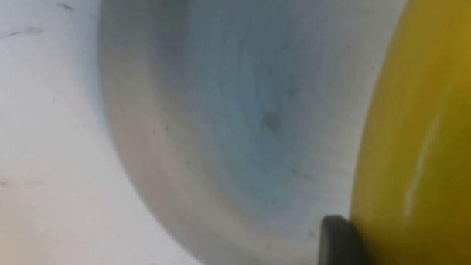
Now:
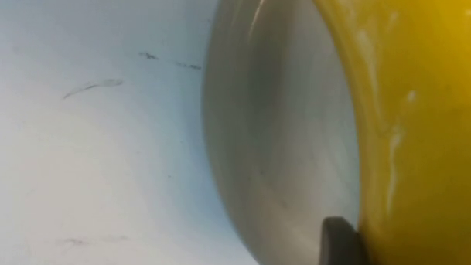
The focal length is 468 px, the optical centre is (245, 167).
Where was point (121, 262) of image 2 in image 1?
[39, 207]
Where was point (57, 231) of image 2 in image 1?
out of view
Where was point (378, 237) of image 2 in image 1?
moved
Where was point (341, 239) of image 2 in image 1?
on the gripper
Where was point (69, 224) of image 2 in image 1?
out of view
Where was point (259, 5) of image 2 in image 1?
out of view
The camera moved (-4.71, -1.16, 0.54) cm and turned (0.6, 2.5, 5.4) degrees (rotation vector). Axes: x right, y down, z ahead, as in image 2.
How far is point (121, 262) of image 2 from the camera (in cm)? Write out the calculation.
In image 1: (39, 207)
Lens distortion: small
Without the rotation = (39, 207) rotated by (-0.6, -2.5, -5.4) degrees = (19, 233)
Disparity in x = 19 - 121 = -102 px
Pixels from centre = 19 - 245 = -226 px
Depth = (focal length · move right - pixels from centre · move ahead) / disparity = (468 · (-4.71) - (-226) · 0.54) / (-102) = (-2204.28 - (-122.04)) / (-102) = -2082.24 / (-102) = 20.4 cm
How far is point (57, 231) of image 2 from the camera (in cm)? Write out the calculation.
In image 1: out of view, so can't triangulate
Depth by eye ≈ 20.3 cm
